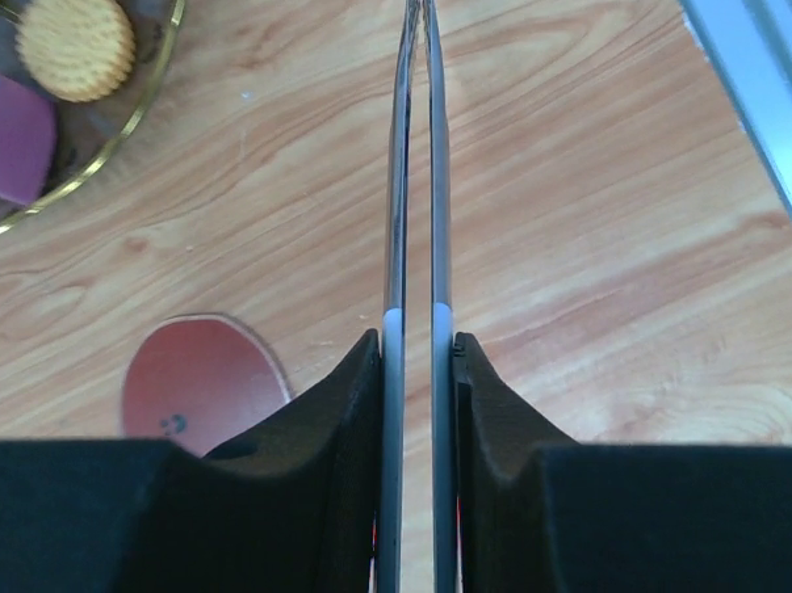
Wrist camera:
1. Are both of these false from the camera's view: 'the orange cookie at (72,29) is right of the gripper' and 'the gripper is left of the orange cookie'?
Yes.
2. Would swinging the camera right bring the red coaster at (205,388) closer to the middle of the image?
No.
